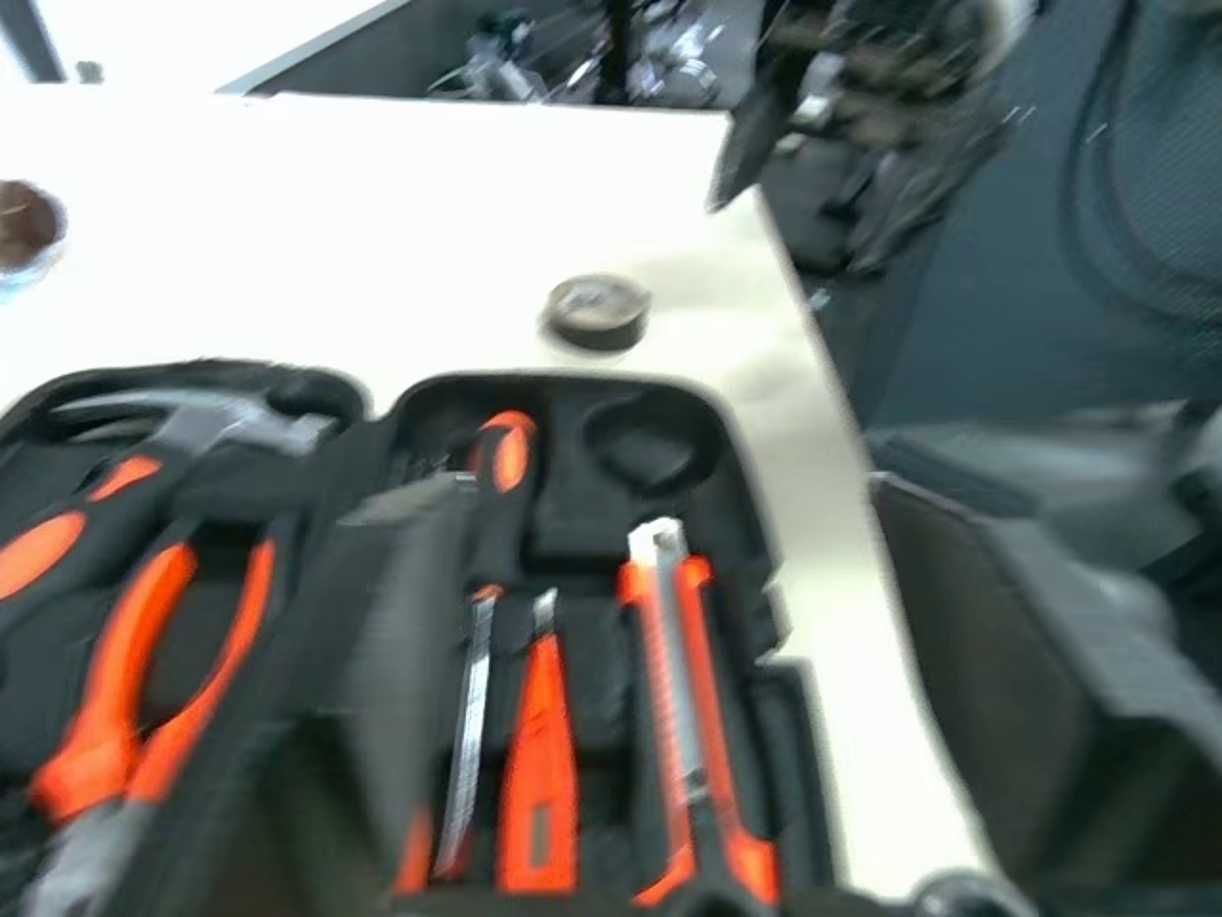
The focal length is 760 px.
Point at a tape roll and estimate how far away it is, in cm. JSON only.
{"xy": [598, 310], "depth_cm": 39.7}
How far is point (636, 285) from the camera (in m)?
0.413
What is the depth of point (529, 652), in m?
0.235
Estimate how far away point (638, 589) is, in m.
0.253
